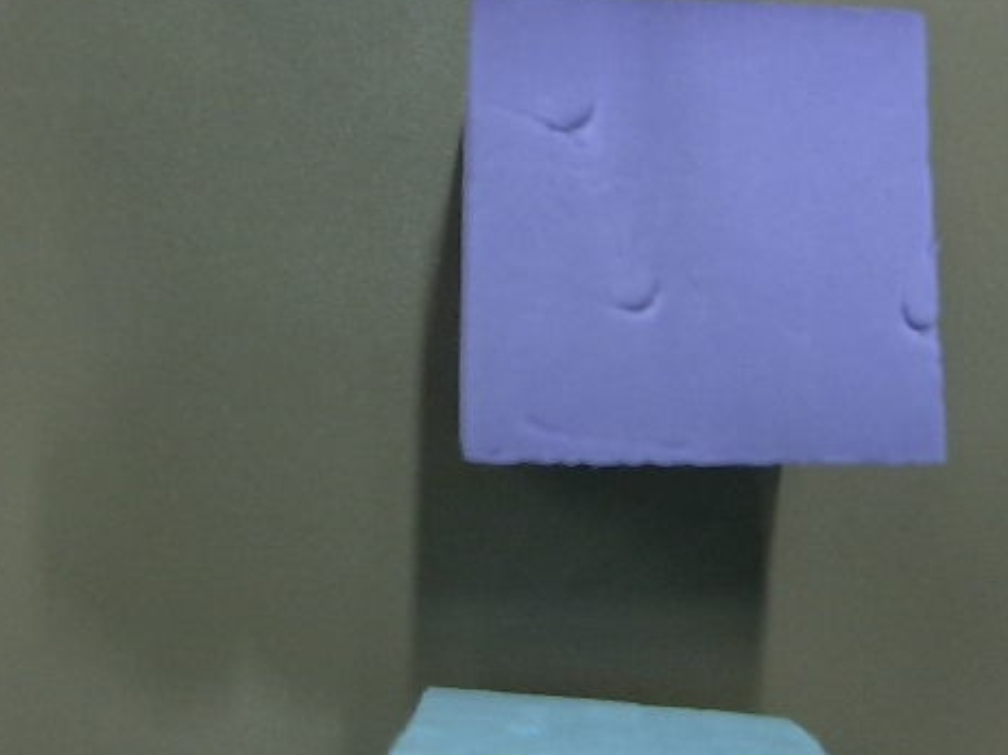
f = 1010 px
Input: In which direction, rightward or leftward from the camera, would a sideways sweep of the purple block at (699, 228) bring it into contact with the blue block at (468, 740)?
(A) rightward
(B) leftward
Output: (B)
Input: If a detector's box slid from the blue block at (468, 740) onto the purple block at (699, 228) by mistake, did it slide left or right?
(A) left
(B) right
Output: (B)
